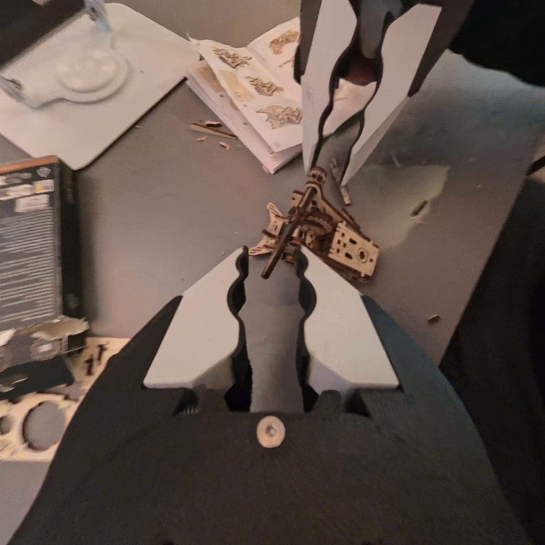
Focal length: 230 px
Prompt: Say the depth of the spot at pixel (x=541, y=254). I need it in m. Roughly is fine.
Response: 0.23

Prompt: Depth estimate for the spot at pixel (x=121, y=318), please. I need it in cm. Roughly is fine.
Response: 20

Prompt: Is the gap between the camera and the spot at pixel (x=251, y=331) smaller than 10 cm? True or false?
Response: False.

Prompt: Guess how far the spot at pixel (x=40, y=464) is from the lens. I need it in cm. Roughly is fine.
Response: 17

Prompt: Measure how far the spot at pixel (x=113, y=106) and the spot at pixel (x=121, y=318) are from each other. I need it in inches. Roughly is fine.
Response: 9

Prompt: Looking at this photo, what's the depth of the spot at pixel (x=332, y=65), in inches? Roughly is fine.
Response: 6

